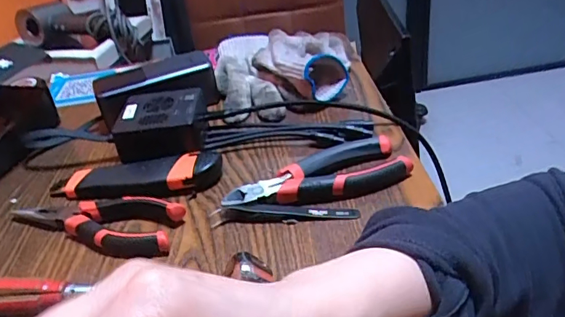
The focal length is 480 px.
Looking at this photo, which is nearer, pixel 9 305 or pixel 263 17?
pixel 9 305

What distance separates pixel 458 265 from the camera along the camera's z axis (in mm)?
222

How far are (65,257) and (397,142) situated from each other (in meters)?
0.302

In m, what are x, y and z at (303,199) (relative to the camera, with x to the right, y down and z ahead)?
(0.017, 0.033, 0.394)

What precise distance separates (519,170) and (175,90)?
132.1cm

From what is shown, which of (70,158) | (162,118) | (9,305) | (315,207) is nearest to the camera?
(9,305)

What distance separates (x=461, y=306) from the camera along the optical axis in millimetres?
219

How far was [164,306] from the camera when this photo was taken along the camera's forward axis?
144 millimetres

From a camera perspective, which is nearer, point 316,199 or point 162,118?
point 316,199

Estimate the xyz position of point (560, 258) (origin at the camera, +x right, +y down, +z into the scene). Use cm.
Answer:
(15.3, 5.5, 26.5)

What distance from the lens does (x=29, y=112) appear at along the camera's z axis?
1.725 feet

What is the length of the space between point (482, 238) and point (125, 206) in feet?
0.935

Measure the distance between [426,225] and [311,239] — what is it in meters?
0.142

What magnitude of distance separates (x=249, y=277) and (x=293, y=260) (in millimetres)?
39

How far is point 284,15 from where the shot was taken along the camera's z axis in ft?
3.293

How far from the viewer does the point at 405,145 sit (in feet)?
1.451

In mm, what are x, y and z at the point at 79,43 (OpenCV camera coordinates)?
(-424, -241, 1010)

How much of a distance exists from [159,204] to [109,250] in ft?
0.171

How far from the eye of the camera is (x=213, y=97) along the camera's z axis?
0.549 m

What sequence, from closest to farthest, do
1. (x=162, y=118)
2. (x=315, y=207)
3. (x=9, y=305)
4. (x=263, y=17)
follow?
(x=9, y=305) < (x=315, y=207) < (x=162, y=118) < (x=263, y=17)

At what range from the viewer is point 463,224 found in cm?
24.1

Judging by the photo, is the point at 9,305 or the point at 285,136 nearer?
the point at 9,305

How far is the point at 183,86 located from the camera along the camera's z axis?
49.1 cm
